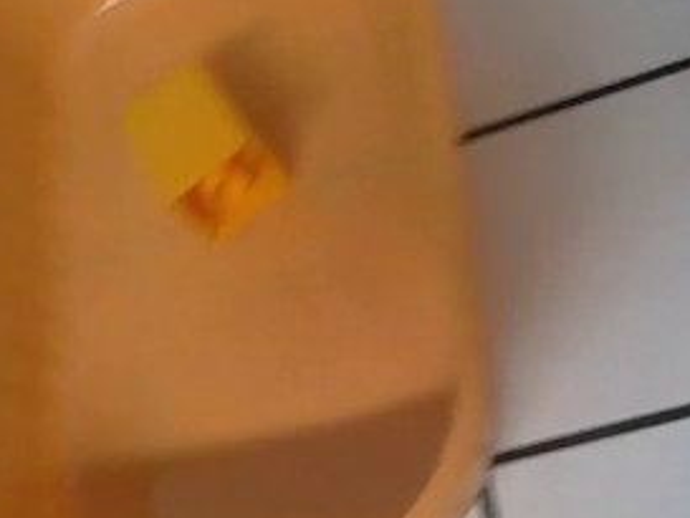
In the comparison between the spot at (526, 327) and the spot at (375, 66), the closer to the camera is the spot at (526, 327).
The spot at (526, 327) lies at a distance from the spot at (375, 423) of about five centimetres.
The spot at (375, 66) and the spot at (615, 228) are nine centimetres apart.
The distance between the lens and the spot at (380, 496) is twenty-seven centimetres.
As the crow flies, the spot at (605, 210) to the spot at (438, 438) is eight centimetres.
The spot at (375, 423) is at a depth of twenty-eight centimetres.
